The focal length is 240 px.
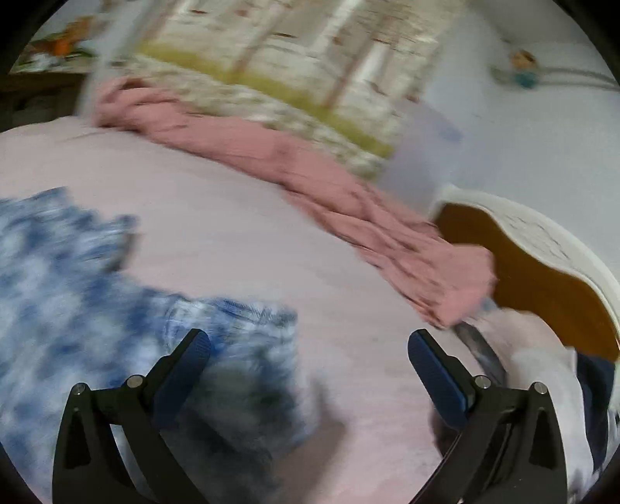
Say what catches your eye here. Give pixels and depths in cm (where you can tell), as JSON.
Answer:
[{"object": "wooden headboard", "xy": [543, 271]}, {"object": "sheet", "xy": [233, 201], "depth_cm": 51.1}]

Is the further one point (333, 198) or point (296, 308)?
point (333, 198)

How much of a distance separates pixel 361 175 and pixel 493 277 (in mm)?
784

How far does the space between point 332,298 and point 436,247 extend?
0.409 m

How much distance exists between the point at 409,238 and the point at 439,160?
0.901 metres

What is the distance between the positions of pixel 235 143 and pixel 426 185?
3.591ft

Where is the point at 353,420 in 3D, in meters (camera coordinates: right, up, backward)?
(0.044, -0.153, -0.188)

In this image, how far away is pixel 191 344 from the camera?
0.085 m

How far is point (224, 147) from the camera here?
2.319 ft

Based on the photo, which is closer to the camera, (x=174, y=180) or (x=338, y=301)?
(x=338, y=301)

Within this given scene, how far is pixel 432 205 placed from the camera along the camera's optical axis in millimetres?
1274

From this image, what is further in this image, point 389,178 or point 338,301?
point 389,178

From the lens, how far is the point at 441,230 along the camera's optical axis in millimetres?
1154

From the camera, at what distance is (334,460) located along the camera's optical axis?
14.2 centimetres

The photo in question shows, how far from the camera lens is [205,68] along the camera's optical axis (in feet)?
2.487

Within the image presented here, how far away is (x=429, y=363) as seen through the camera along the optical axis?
78 millimetres

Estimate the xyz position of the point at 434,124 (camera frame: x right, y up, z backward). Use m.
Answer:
(0.721, 0.781, -1.061)

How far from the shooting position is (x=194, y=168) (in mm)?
576
